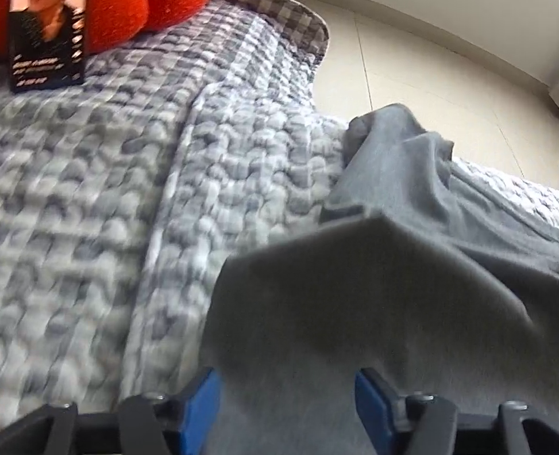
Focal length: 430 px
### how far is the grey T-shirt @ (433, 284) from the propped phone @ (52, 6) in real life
Approximately 35.4 cm

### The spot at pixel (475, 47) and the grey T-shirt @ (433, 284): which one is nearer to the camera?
The grey T-shirt @ (433, 284)

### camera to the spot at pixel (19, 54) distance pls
Approximately 29.8 cm

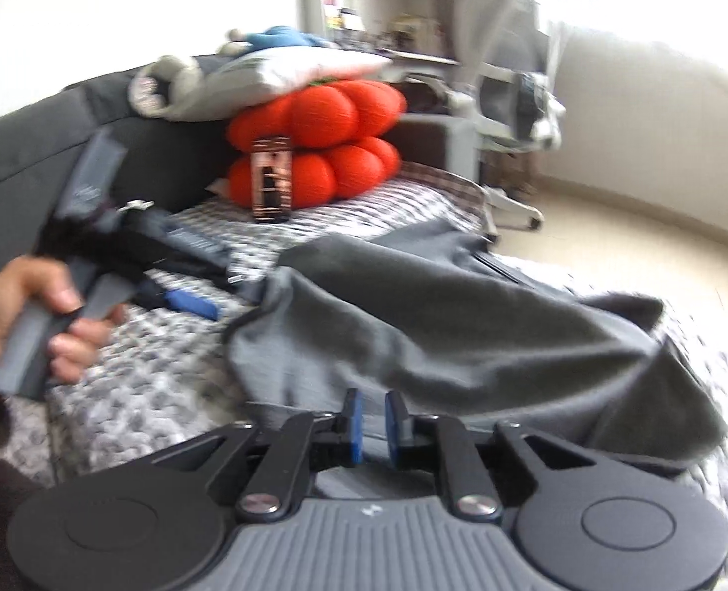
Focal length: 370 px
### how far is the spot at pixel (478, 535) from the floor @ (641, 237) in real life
Approximately 182.6 cm

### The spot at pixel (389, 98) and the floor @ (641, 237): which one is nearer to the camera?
The spot at pixel (389, 98)

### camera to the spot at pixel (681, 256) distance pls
Approximately 118.4 cm

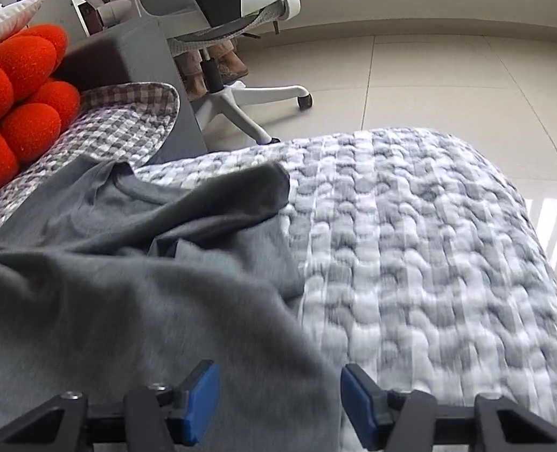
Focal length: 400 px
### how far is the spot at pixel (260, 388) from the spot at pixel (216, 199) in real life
Approximately 14.6 cm

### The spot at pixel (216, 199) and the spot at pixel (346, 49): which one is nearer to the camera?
The spot at pixel (216, 199)

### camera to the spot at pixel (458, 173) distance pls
Approximately 29.8 cm

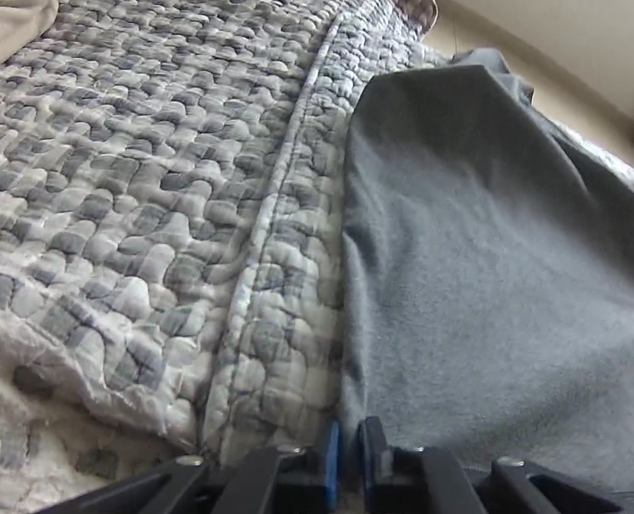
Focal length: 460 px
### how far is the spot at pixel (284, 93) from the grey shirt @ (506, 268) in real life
Approximately 19.2 cm

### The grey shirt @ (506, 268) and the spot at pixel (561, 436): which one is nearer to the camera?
The spot at pixel (561, 436)

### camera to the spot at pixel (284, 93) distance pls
Approximately 31.3 cm

